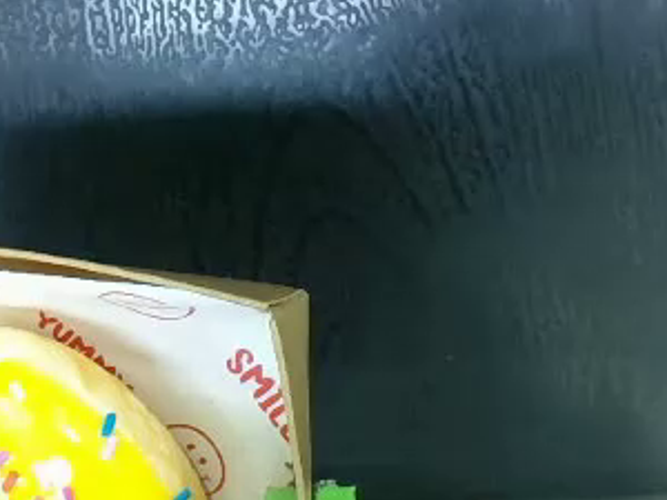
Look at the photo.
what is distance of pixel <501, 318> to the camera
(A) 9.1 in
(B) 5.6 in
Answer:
A
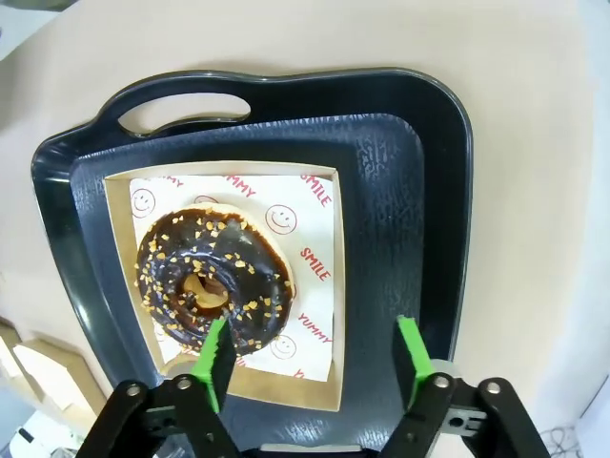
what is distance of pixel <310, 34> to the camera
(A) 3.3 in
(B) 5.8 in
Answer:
B
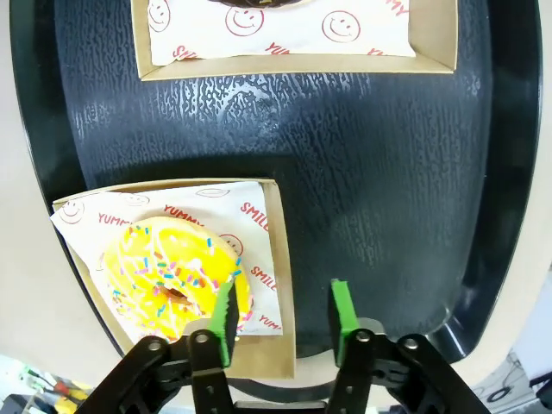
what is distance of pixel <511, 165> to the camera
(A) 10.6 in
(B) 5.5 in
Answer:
B
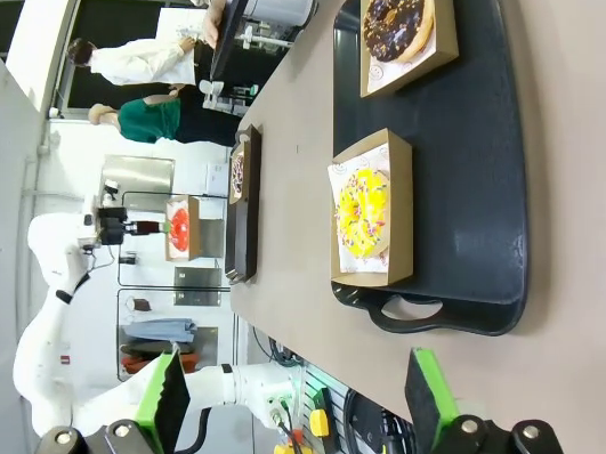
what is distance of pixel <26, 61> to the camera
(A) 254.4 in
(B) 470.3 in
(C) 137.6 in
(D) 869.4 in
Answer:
C
